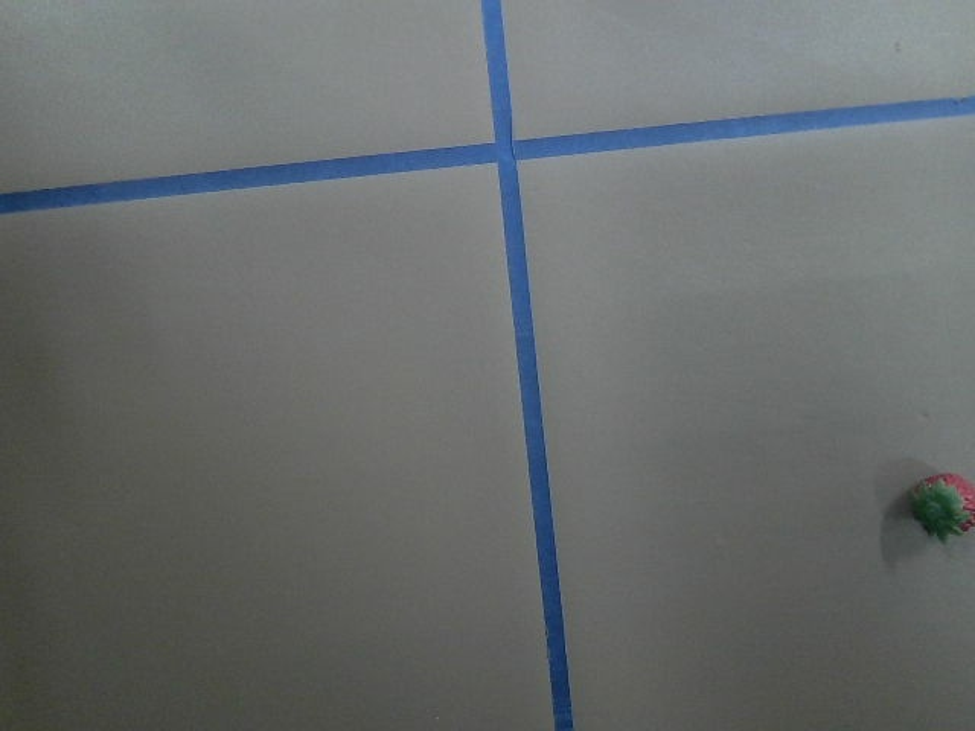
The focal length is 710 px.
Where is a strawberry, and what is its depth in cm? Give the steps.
Pixel: (942, 498)
Opposite edges: (942, 474), (942, 539)
Size in the image = 539 - 474 = 65 px
Physical size: about 3.3 cm
Distance from the camera = focal length * physical size / size in the image = 710 * 3.3 / 65 = 36.0 cm
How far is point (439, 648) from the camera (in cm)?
37.6
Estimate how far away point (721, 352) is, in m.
0.370
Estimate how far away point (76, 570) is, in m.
0.371
